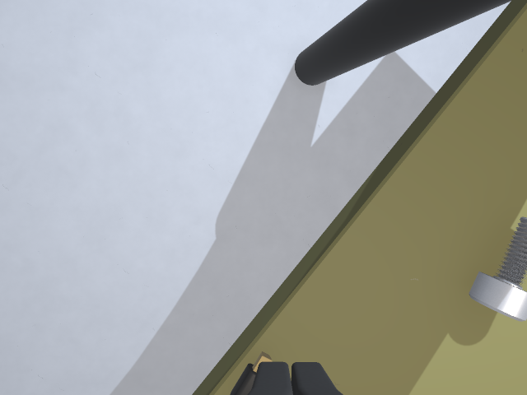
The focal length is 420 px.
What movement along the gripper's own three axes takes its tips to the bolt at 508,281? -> Roughly 6 inches to the right, 0 inches up and 6 inches forward.
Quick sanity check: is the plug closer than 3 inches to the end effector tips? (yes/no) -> no
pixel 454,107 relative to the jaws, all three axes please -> Pixel 454,107 is 5 inches to the right, 5 inches up and 6 inches forward.
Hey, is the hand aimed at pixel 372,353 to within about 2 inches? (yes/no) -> no
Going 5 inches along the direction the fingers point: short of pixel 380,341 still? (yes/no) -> yes
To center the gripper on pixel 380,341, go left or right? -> I'm going with right.
